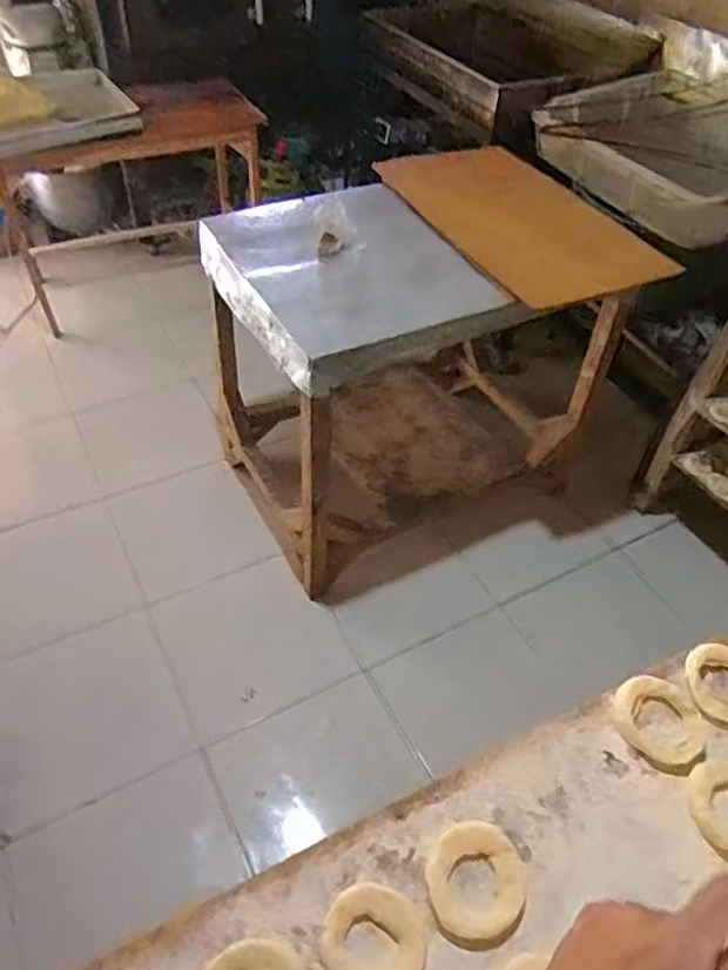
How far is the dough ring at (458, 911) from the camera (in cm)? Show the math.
Endpoints: (475, 820), (475, 946)
Real span ≈ 8.6 cm
Span in pixels = 946 − 820 = 126 px
Focal length ≈ 670 px
Depth = focal length × real span ÷ span in pixels = 670 × 8.6 ÷ 126 = 45.7 cm
